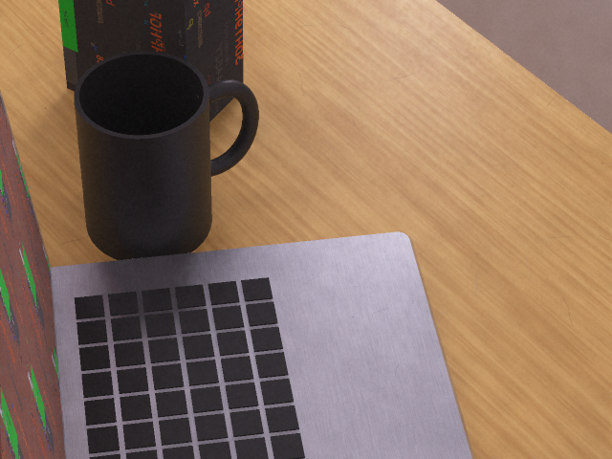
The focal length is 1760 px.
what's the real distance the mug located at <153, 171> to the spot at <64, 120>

About 160 mm.

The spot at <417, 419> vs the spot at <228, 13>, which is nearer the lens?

It's the spot at <417, 419>.

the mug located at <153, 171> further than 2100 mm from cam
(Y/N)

N

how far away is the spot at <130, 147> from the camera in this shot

It's 966 mm away.

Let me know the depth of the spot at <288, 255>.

Close to 1023 mm.

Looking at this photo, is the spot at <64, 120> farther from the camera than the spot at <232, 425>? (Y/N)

Y

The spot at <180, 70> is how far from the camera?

The depth is 1013 mm.

